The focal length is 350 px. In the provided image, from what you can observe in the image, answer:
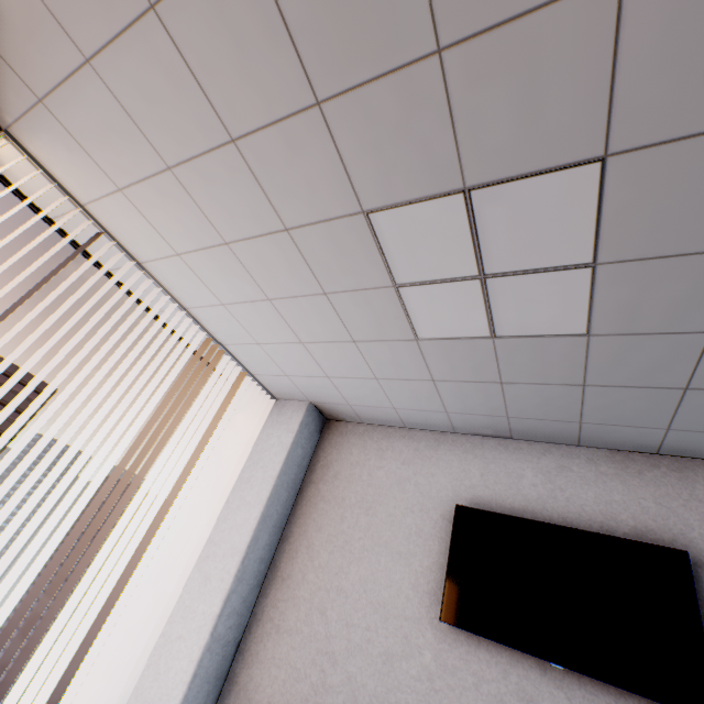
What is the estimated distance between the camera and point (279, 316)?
2.75 metres

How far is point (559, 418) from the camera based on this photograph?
2.68 m

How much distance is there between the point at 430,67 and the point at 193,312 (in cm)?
261

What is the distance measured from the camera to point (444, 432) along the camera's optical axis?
11.3 ft

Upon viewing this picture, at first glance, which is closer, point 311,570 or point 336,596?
point 336,596

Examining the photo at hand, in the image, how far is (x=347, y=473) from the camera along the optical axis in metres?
3.60

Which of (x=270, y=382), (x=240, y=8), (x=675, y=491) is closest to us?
(x=240, y=8)

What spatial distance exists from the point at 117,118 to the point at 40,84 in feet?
1.34

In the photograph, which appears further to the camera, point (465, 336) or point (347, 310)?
point (347, 310)

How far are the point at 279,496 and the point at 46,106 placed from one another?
3.27 m

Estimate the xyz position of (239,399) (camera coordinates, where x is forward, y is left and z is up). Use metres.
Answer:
(4.21, 1.35, -0.57)

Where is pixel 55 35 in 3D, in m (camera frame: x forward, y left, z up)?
(1.56, 1.31, 1.40)

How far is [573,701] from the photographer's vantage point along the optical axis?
2.07 metres

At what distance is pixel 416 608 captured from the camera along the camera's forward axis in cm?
265

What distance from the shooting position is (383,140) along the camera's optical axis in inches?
58.4

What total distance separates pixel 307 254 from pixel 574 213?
4.51 feet

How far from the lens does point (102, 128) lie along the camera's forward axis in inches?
73.5

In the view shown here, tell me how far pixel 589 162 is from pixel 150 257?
277 cm

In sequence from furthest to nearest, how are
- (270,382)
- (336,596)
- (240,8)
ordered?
(270,382) → (336,596) → (240,8)

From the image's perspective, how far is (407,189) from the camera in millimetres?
1622

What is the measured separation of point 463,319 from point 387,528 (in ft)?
6.64

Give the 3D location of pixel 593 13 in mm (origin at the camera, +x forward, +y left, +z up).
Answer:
(1027, -705, 987)
